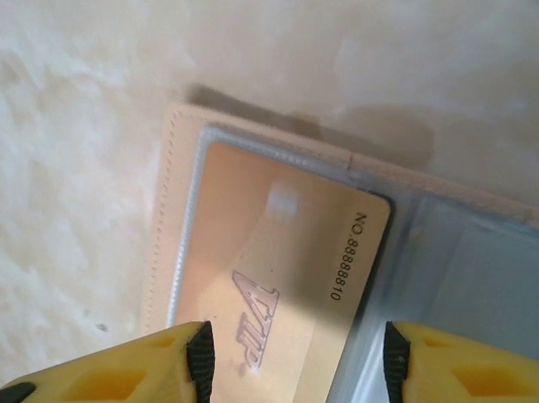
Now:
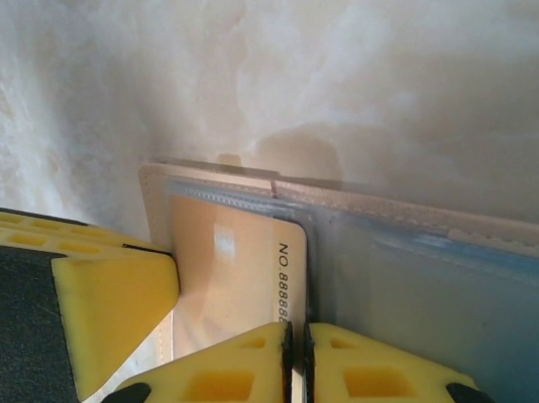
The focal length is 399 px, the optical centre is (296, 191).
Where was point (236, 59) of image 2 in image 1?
[346, 26]
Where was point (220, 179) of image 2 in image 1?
[288, 135]
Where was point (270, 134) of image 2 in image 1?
[364, 104]
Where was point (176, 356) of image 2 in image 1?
[162, 306]
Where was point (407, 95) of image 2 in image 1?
[519, 102]
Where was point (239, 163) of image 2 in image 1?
[316, 124]
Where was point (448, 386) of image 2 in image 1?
on the gripper
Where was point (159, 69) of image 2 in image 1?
[236, 8]
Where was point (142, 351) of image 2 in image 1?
[100, 300]
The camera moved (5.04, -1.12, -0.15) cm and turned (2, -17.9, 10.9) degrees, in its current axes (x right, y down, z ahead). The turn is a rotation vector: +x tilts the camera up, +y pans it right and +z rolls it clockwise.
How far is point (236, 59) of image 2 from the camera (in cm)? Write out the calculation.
In image 1: (346, 26)
Lens distortion: small
Without the rotation = (346, 26) rotated by (-2, 17.9, -10.9) degrees = (445, 10)
Parallax in x = 445 - 236 = 209 px
Pixels from centre = 445 - 296 = 149 px
Depth = (focal length × move right - pixels from centre × move ahead) / parallax = (399 × 5.04 - 149 × (-0.15)) / 209 = (2010.96 - (-22.35)) / 209 = 2033.31 / 209 = 9.7 cm
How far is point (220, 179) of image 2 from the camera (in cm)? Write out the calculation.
In image 1: (288, 135)
Lens distortion: small
Without the rotation = (288, 135) rotated by (-2, 17.9, -10.9) degrees = (405, 138)
Parallax in x = 405 - 220 = 185 px
Pixels from centre = 405 - 296 = 109 px
Depth = (focal length × move right - pixels from centre × move ahead) / parallax = (399 × 5.04 - 109 × (-0.15)) / 185 = (2010.96 - (-16.35)) / 185 = 2027.31 / 185 = 11.0 cm
